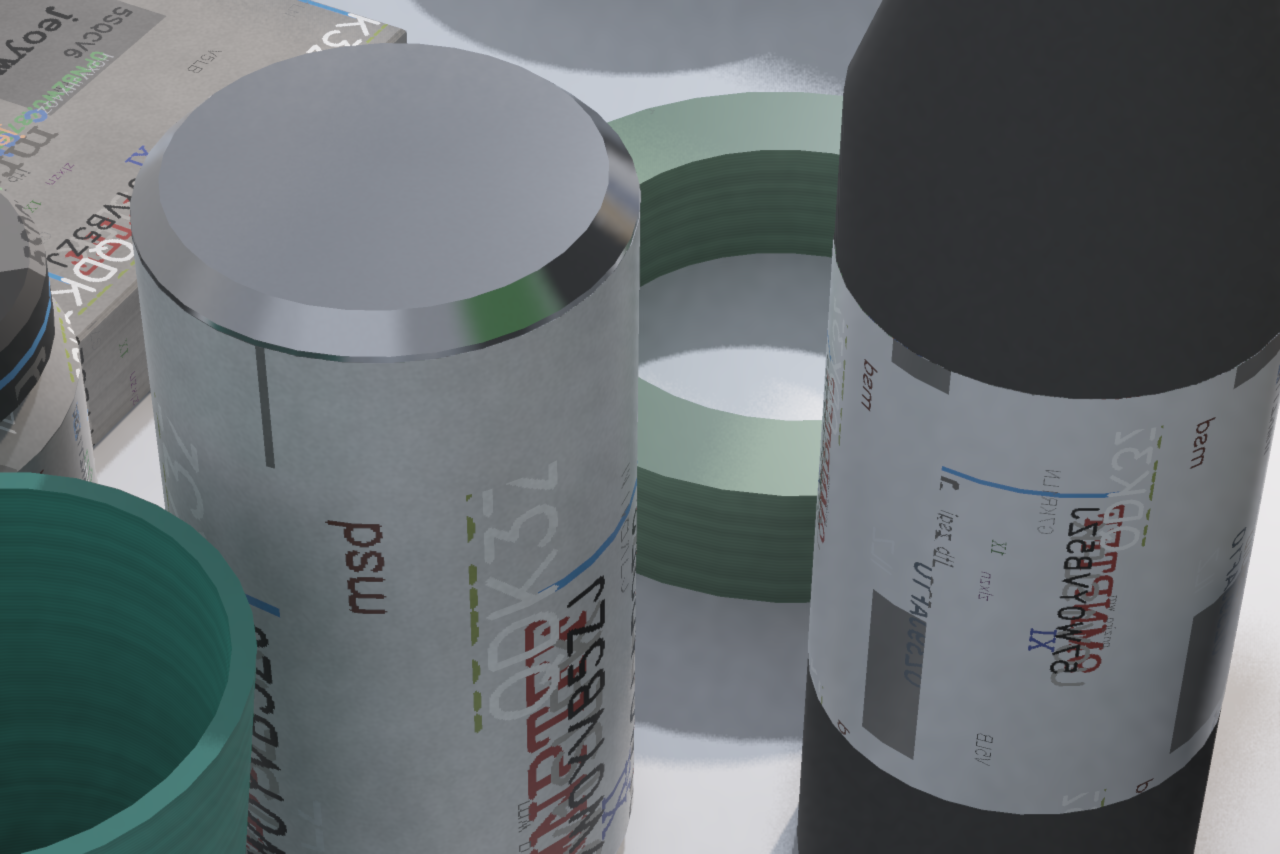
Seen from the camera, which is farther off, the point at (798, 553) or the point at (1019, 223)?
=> point at (798, 553)
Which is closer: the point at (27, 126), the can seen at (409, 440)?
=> can seen at (409, 440)
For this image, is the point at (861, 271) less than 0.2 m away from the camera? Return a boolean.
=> false
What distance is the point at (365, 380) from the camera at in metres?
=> 0.383
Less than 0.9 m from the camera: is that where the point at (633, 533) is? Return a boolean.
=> true
